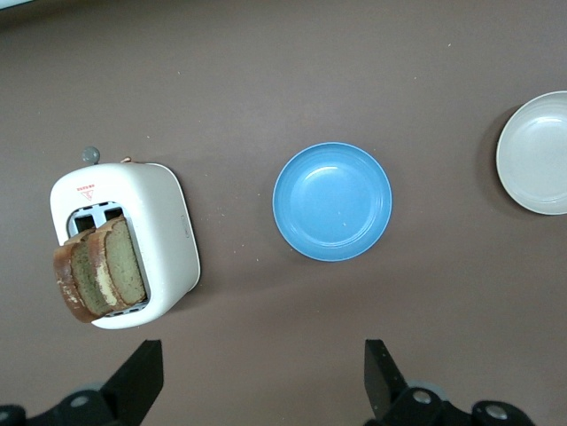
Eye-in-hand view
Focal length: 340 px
range to the spot at column 456, row 39 = 561 mm
depth to the spot at column 202, row 197 = 602 mm
deeper object, the spot at column 138, row 383 vs the spot at column 547, row 381 = The spot at column 547, row 381
Euclidean the spot at column 116, row 341–the spot at column 202, row 197 = 319 mm
more distant of the spot at column 158, row 399 / the spot at column 88, row 184 = The spot at column 158, row 399
distance from camera to the spot at column 116, row 341 = 638 mm
